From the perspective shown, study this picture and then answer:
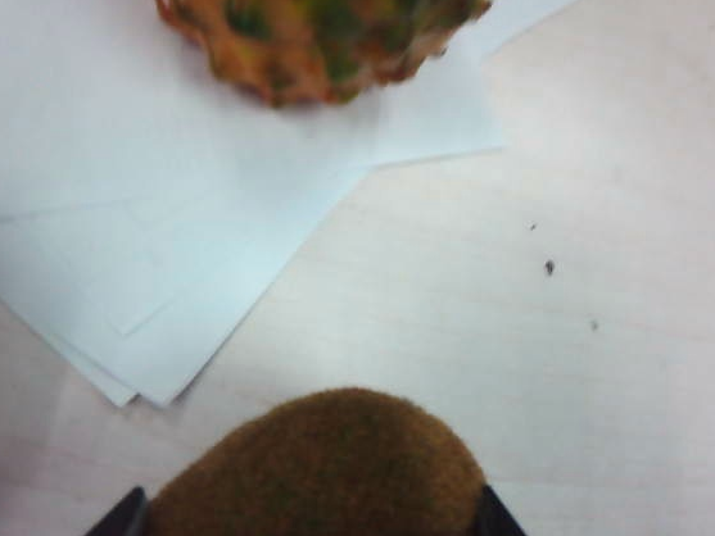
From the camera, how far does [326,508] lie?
0.09m

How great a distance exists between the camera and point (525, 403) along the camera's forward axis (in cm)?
17.4

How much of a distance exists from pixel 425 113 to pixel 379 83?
0.04 meters

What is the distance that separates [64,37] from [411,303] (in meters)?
0.12

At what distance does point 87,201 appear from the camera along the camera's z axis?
0.15 m

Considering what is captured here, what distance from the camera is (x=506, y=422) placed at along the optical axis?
17.0cm

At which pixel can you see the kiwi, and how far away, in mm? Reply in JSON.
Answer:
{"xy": [321, 482], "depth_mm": 90}

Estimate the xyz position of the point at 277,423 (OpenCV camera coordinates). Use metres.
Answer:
(-0.013, 0.026, 0.099)

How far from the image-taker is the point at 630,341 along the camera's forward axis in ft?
0.63

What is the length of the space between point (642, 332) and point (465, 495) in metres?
0.13

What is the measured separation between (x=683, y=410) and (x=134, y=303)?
173 mm

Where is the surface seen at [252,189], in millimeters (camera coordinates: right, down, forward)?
(-30, -23, 167)

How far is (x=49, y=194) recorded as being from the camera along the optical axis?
0.15 metres

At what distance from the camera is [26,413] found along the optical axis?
5.27 inches

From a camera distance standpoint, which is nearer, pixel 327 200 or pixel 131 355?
pixel 131 355

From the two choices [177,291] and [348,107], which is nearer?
[177,291]

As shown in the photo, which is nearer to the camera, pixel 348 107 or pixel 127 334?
pixel 127 334

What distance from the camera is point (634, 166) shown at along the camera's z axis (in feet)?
0.71
